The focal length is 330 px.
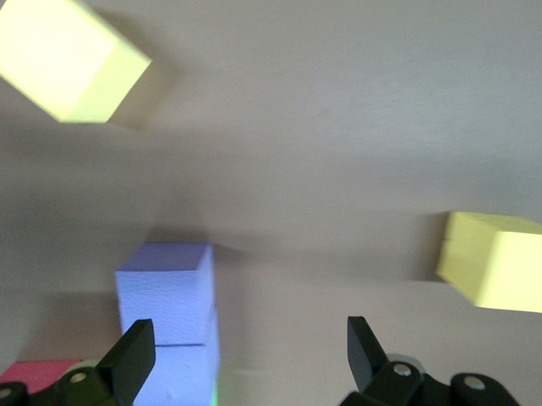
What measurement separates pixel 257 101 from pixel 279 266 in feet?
0.473

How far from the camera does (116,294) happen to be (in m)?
0.296

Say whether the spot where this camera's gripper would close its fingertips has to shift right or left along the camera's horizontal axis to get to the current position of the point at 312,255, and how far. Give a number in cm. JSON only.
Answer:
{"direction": "right", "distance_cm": 4.7}

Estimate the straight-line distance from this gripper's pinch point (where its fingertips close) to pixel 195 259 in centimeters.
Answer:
10.2

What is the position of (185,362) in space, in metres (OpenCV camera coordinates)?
(-0.066, 0.120, 0.247)

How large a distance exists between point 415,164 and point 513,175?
90mm

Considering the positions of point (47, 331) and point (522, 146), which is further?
point (47, 331)

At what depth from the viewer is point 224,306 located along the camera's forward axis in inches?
11.93

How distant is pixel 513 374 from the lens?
1.096 feet

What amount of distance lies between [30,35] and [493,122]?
1.113 ft

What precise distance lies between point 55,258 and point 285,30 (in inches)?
10.80

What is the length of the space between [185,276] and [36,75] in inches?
6.07

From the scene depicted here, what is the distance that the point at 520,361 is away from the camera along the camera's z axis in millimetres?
331

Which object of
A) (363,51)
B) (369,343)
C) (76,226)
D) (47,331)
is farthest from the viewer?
(47,331)

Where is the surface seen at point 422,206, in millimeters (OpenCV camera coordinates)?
(132, 2, 288)

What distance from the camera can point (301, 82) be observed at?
0.262 m

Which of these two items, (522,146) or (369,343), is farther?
(522,146)

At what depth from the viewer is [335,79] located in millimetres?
262

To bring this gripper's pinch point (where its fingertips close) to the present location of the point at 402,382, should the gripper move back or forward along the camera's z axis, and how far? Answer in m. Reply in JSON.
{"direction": "back", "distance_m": 0.066}

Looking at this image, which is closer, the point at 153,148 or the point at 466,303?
the point at 153,148

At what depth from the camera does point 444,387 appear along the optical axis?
102 millimetres

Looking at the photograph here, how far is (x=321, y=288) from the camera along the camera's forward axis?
30.3cm

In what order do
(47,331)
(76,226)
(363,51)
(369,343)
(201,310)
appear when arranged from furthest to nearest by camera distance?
(47,331), (76,226), (363,51), (201,310), (369,343)

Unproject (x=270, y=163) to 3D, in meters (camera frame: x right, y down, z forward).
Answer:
(-0.002, -0.034, 0.275)

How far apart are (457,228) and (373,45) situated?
0.171 metres

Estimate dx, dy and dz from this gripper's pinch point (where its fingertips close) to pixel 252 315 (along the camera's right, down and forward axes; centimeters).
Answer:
(-0.8, 4.5, 14.3)

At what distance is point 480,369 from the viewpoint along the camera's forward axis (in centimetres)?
33.1
